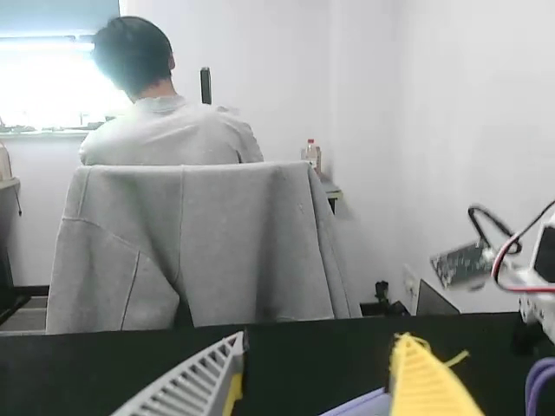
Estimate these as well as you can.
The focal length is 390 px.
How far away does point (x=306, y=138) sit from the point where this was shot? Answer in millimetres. about 1984 millimetres
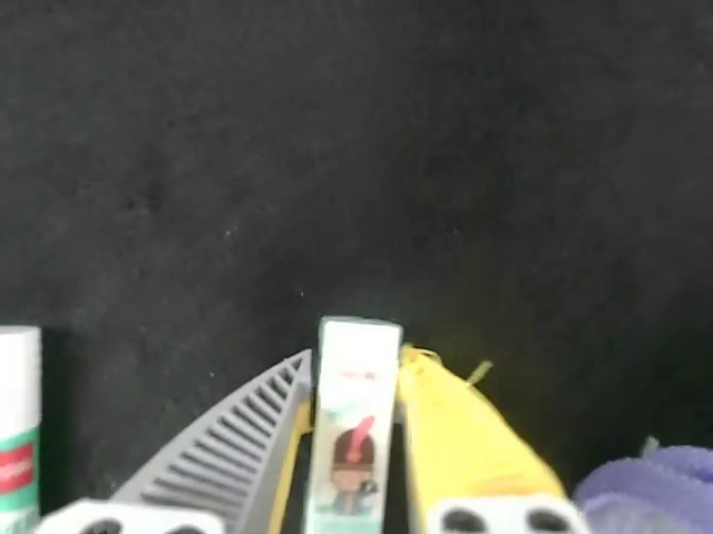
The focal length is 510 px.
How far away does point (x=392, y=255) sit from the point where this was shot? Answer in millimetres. about 164 millimetres
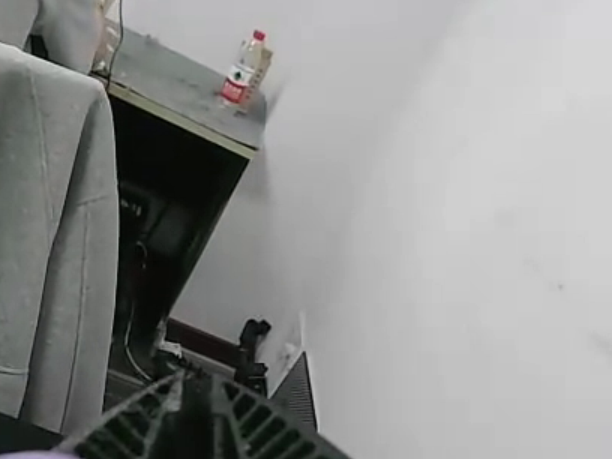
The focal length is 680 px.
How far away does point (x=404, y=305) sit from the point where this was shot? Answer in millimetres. about 1216 millimetres
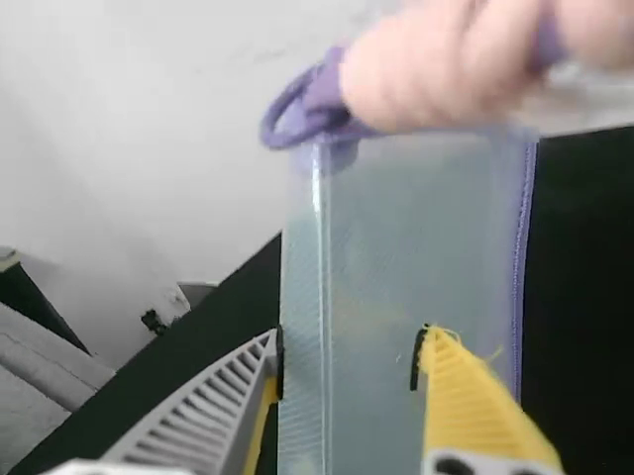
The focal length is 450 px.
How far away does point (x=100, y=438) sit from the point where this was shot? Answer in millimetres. about 405 millimetres
